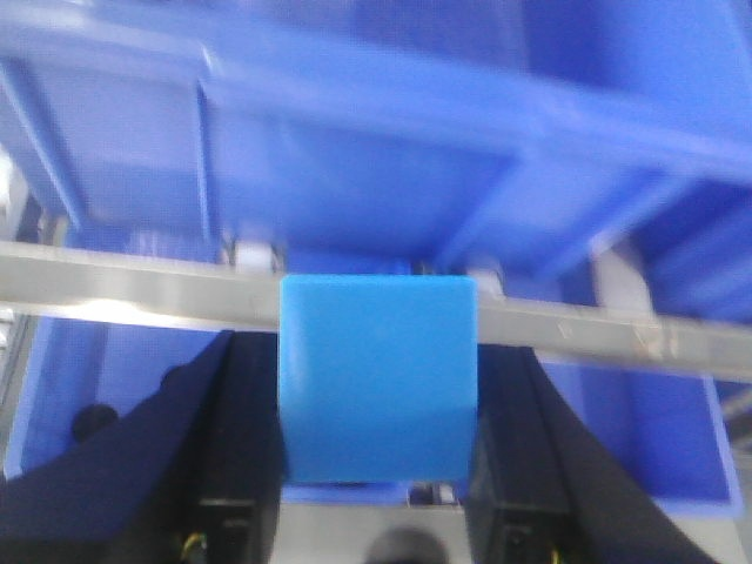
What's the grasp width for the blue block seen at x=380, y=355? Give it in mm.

33 mm

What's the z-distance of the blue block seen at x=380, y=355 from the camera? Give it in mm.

96 mm

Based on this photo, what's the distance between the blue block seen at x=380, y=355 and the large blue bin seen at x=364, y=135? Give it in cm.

14.2 cm

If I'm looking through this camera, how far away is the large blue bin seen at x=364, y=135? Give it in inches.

8.8 in

